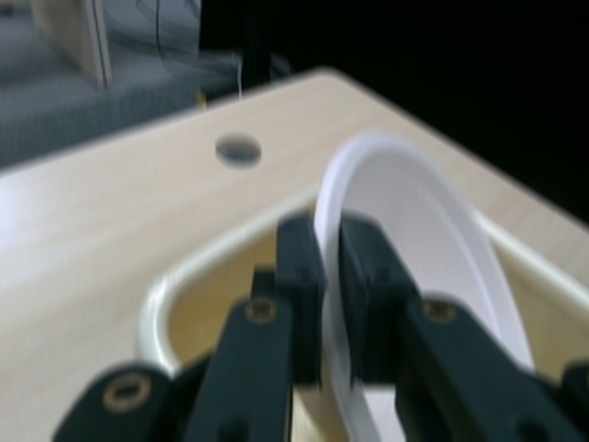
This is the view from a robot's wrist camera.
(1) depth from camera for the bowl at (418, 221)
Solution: Approx. 203 mm.
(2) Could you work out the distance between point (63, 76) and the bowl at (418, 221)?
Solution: Approx. 1790 mm.
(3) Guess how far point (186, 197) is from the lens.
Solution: Approx. 367 mm.
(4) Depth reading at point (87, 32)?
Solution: Approx. 1461 mm.
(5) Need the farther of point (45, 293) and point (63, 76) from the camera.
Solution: Point (63, 76).
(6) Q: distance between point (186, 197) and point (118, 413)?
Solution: Approx. 327 mm.
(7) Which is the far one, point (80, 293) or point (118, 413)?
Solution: Point (80, 293).
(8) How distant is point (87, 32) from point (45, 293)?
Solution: Approx. 1523 mm.
